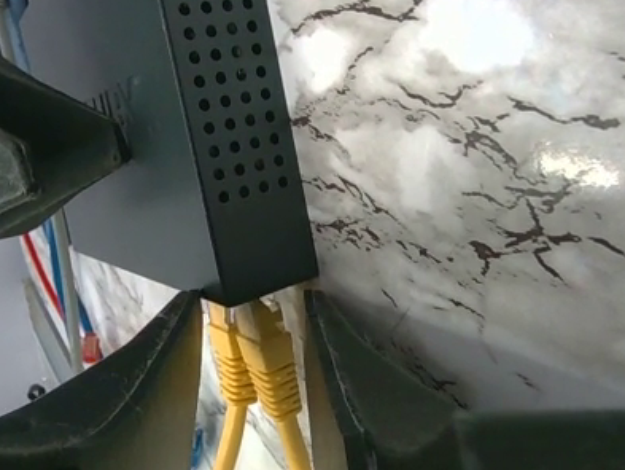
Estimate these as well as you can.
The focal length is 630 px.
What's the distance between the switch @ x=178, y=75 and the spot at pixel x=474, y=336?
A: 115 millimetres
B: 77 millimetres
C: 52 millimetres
B

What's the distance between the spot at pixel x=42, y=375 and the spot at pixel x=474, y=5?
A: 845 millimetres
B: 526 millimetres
A

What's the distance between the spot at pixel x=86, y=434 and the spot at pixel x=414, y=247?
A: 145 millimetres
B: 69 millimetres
B

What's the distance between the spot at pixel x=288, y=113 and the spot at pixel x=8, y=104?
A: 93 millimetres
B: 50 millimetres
A

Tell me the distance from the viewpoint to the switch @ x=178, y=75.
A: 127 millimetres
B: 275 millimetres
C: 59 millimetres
A

